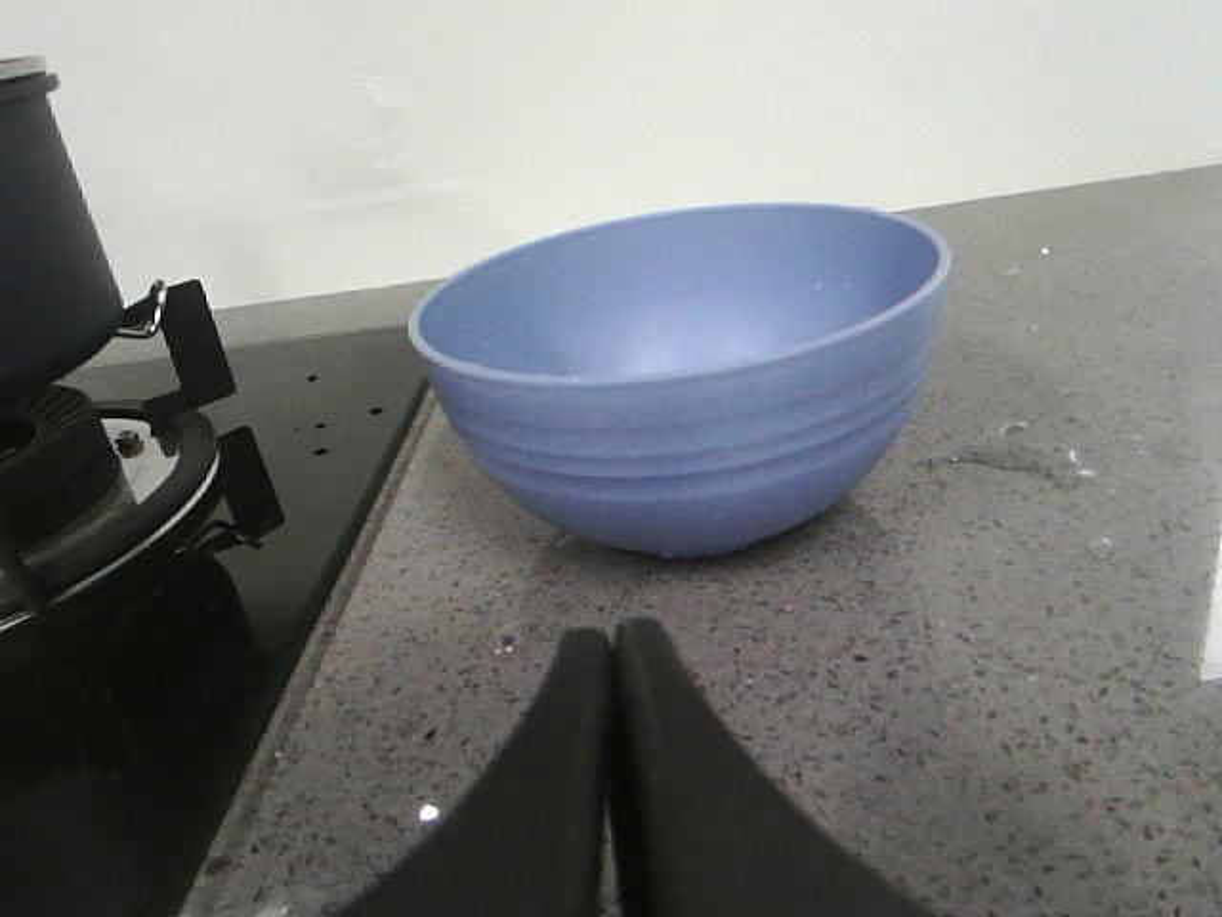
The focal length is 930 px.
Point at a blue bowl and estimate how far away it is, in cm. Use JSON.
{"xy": [688, 375], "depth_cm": 20.3}
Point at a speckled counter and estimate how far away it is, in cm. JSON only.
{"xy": [955, 631], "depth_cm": 22.5}
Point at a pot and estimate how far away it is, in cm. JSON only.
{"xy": [44, 239], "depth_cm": 28.0}
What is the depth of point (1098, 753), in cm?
18.8
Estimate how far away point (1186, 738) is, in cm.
18.8
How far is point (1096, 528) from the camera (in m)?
0.254
